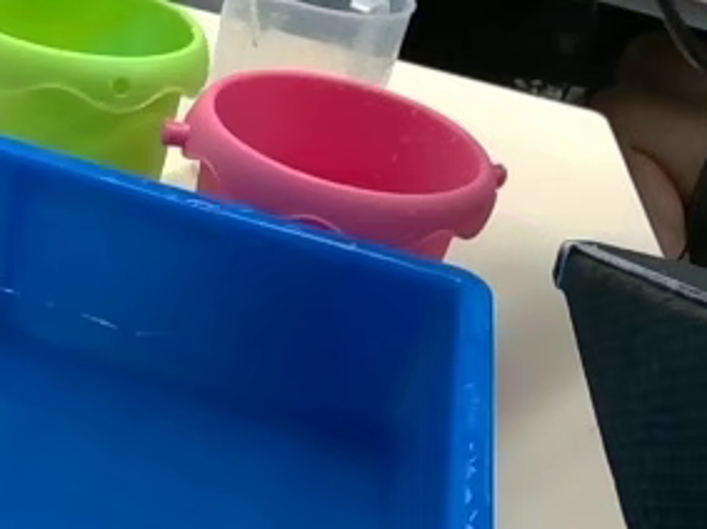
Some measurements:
Compute the depth of the spot at (355, 23) in camera coordinates. Measure in inches. Number only.
Answer: 15.8
From where this photo was taken, how far away is the spot at (1, 150), in inches? Number only.
Answer: 11.6
Is the spot at (236, 268) more than 20 inches from where the picture was taken? Answer yes or no.
Answer: no
